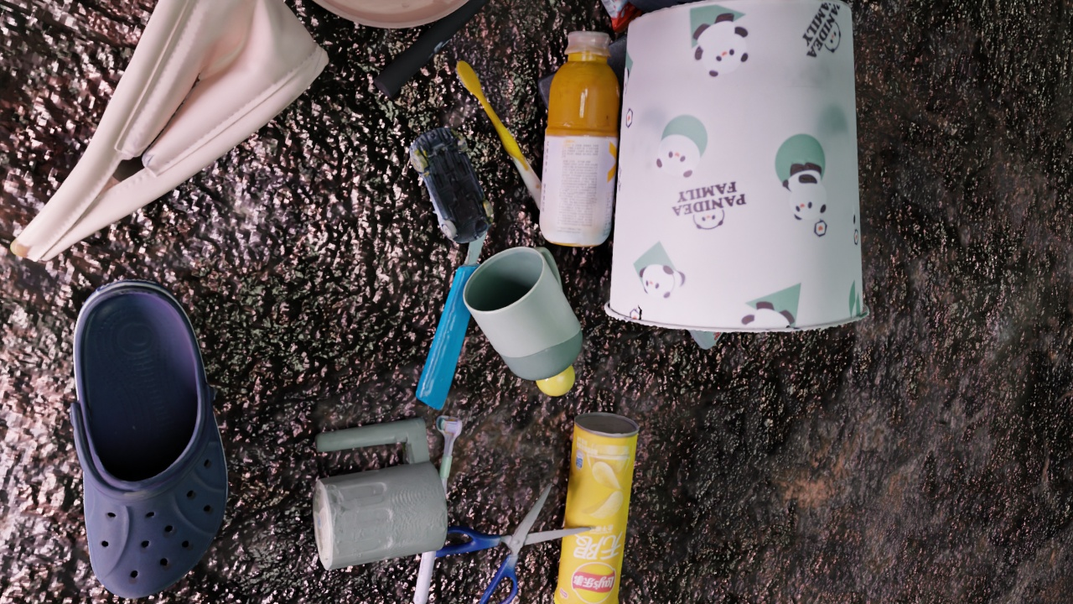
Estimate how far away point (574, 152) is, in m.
0.671
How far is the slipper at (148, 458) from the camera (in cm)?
58.7
